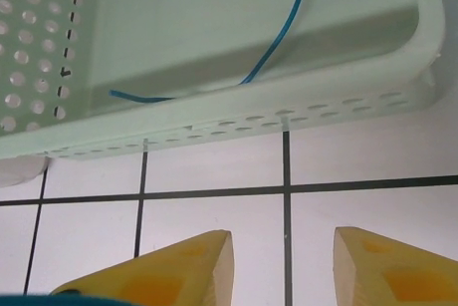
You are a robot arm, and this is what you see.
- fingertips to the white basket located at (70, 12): 27.3 centimeters
